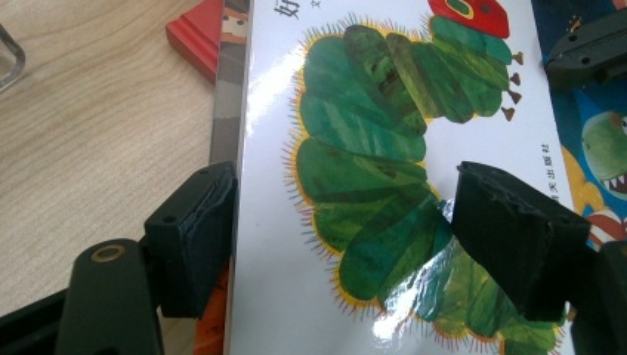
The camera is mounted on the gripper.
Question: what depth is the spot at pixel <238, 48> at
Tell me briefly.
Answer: 118 millimetres or so.

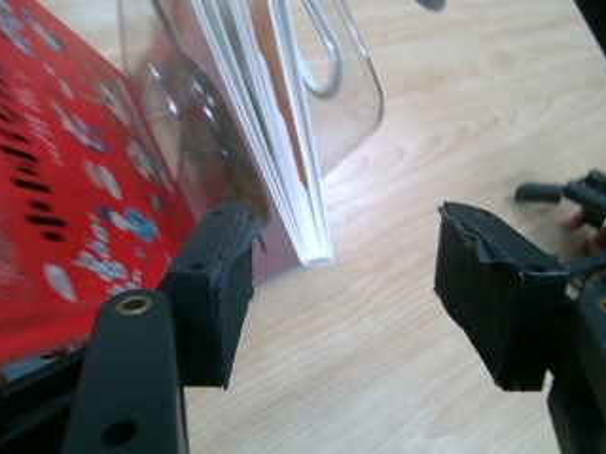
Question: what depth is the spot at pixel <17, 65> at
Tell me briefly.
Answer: 163 millimetres or so.

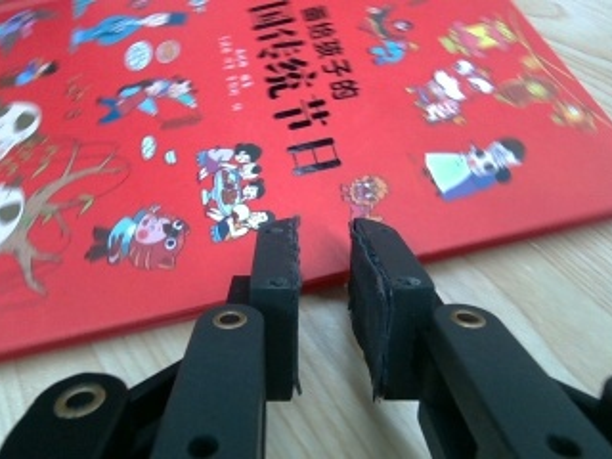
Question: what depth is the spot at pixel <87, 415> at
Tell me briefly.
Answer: 51 millimetres or so.

